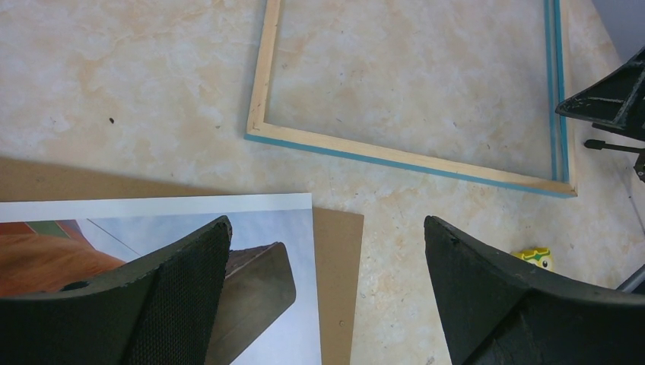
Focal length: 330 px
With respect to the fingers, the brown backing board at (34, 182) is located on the left.
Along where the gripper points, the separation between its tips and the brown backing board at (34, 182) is 9.3 centimeters.
